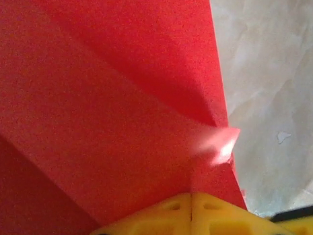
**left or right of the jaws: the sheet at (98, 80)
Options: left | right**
left

